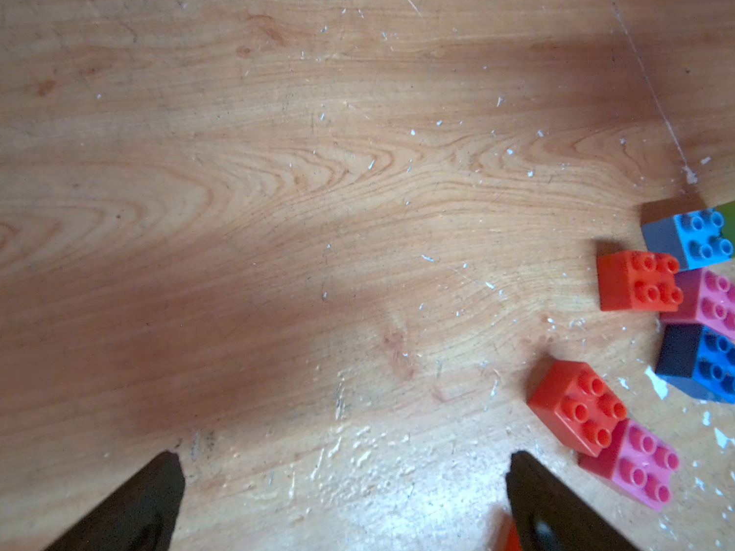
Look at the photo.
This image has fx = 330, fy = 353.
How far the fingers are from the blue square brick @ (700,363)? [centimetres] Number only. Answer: 22.0
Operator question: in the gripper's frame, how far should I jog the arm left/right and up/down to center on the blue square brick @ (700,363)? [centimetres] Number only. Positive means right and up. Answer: (20.2, -3.3)
